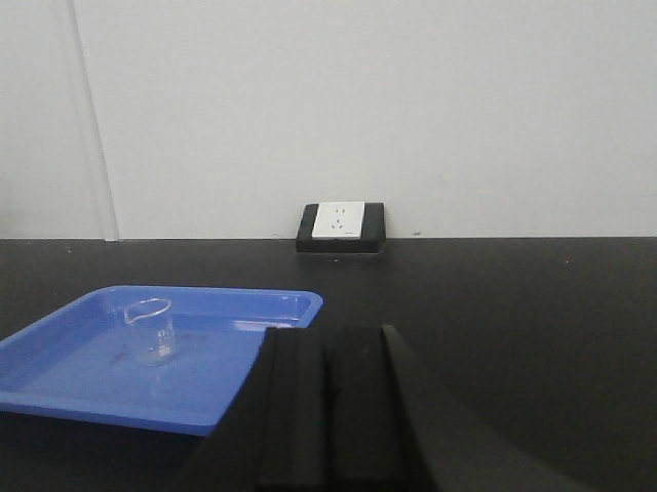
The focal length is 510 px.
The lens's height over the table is 0.269 metres.
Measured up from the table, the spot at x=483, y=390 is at 0.000 metres.
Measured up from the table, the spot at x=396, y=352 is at 0.215 metres.
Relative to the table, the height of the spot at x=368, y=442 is 0.214 metres.
